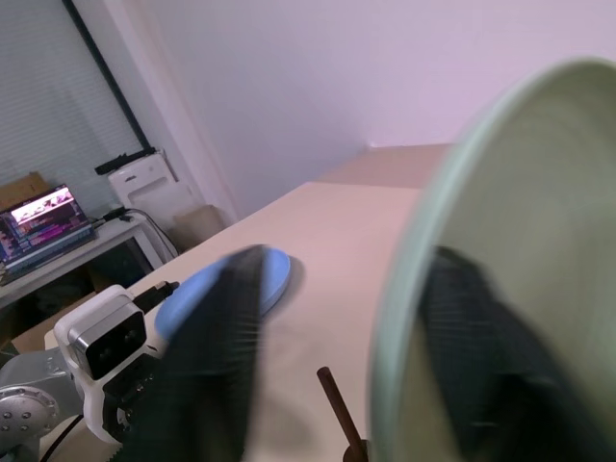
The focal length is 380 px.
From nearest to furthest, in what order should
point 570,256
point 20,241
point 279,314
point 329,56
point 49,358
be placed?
point 570,256 → point 49,358 → point 279,314 → point 329,56 → point 20,241

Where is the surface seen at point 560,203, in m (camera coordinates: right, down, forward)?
(0.100, -0.010, 0.146)

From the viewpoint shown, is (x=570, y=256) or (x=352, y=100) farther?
(x=352, y=100)

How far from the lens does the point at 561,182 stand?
143 millimetres

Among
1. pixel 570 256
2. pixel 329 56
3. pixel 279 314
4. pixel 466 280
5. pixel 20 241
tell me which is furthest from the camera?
pixel 20 241

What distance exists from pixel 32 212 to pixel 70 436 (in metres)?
1.380

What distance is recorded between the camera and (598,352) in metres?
0.157

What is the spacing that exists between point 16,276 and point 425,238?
1.680 metres

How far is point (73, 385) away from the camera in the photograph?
29.3 cm

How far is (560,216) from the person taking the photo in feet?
0.482

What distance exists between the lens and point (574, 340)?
6.09 inches

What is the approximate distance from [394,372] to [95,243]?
1542 millimetres

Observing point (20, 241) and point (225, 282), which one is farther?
point (20, 241)

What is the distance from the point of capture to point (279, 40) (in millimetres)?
966

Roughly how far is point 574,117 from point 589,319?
85mm

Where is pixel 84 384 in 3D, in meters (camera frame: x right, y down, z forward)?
(-0.147, 0.103, 0.252)

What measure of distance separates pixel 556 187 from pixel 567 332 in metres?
0.061

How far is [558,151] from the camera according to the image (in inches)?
5.45

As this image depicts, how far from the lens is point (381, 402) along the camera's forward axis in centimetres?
7.8

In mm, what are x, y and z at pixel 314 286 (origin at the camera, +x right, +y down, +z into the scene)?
(14, 69, 468)

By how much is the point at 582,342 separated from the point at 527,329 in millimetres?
119

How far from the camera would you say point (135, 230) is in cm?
147.2

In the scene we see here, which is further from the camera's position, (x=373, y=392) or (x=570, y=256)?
(x=570, y=256)
